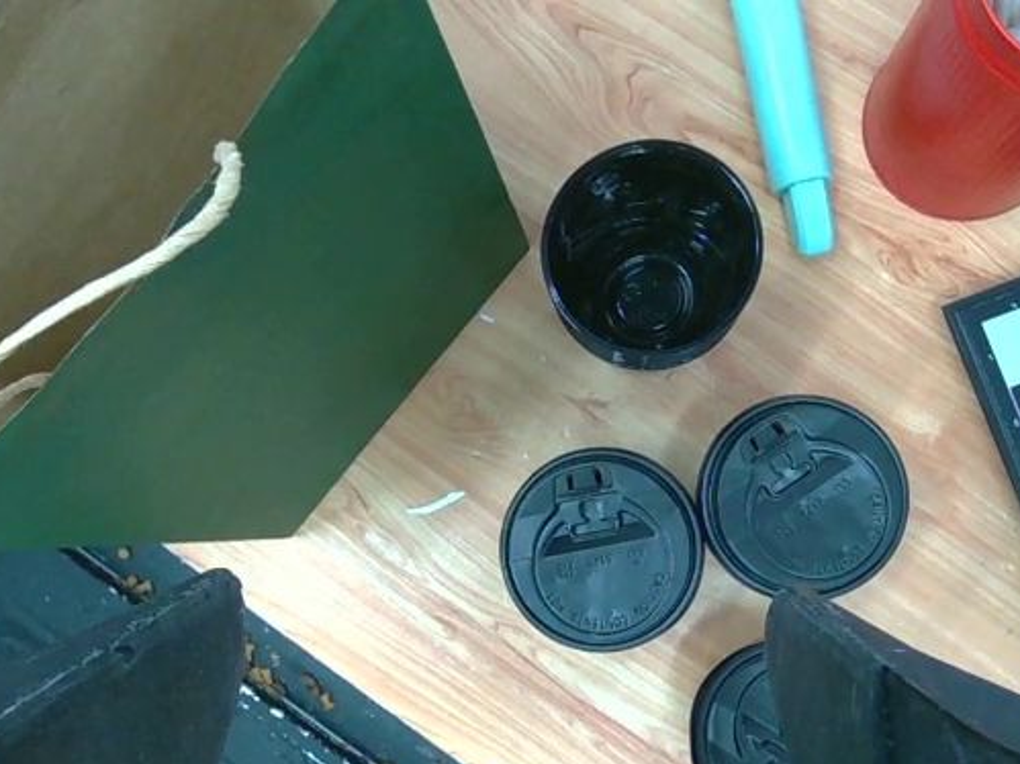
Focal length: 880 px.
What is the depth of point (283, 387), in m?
0.344
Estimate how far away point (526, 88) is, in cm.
49.2
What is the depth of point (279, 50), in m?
0.344
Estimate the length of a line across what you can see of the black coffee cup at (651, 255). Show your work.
Real size ≈ 9.0 cm
Edges: (542, 255), (761, 255)
Size in the image = 761 - 542 = 219 px
